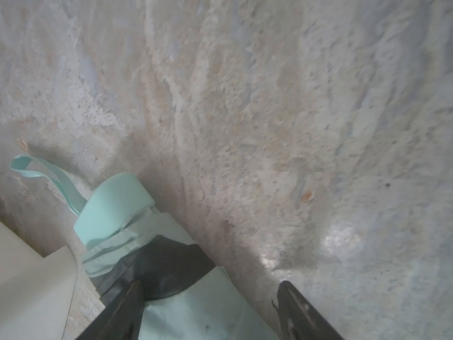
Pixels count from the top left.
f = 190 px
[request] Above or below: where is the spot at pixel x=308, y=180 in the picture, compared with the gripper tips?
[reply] above
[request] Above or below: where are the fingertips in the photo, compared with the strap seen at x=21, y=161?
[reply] below
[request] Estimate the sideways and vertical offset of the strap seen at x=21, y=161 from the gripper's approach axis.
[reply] 5.8 in to the left, 1.3 in up
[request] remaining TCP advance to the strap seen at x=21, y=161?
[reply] 3.0 in
